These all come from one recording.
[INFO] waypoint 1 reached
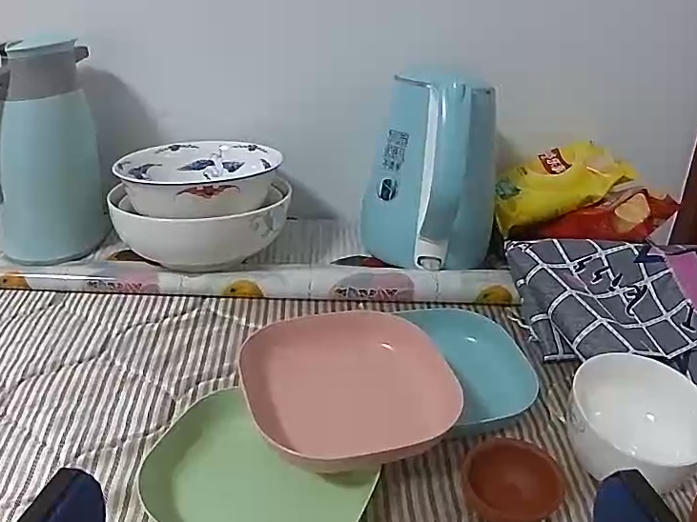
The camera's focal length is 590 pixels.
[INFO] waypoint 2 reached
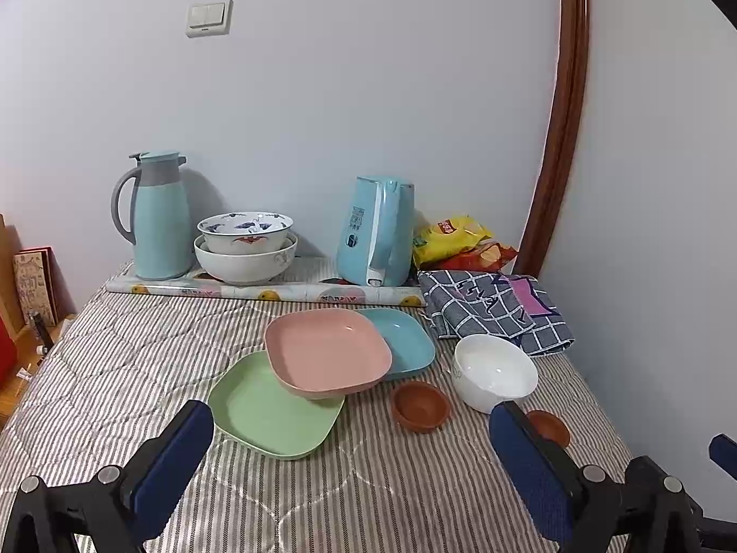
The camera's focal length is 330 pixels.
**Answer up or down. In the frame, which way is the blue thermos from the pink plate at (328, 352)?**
up

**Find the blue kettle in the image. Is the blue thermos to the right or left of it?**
left

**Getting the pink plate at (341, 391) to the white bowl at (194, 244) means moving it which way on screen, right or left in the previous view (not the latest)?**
left

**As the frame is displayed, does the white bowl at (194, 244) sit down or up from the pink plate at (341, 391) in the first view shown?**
up

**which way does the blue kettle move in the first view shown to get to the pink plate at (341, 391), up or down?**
down

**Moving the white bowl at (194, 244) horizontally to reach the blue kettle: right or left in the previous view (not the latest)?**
right

